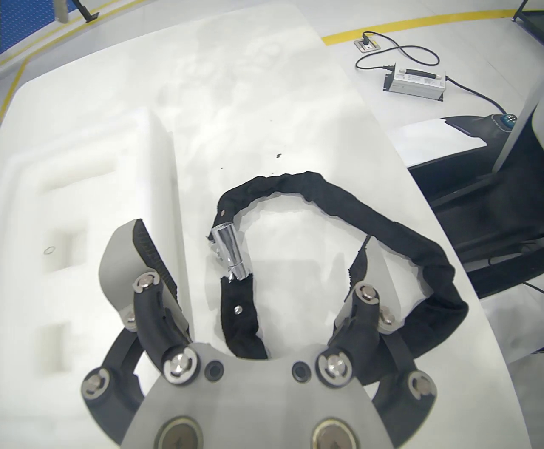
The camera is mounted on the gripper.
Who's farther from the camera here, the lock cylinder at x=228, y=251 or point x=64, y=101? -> point x=64, y=101
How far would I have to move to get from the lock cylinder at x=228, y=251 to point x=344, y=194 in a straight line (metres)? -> ~0.12 m
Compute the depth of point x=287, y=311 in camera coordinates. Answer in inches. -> ~7 in
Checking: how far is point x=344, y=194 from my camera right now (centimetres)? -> ~19 cm
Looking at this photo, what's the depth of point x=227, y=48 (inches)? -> ~13 in
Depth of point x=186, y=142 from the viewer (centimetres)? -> ~26 cm
